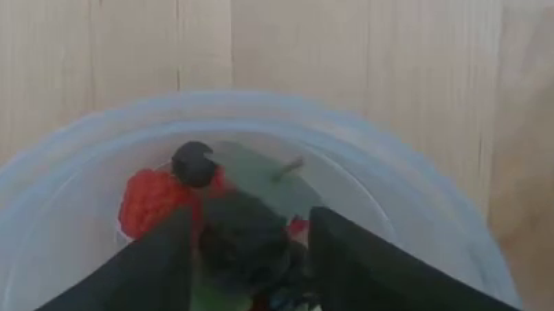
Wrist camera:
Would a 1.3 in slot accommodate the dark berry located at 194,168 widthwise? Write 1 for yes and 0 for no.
1
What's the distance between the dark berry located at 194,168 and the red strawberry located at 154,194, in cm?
1.4
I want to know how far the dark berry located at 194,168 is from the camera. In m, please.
0.132
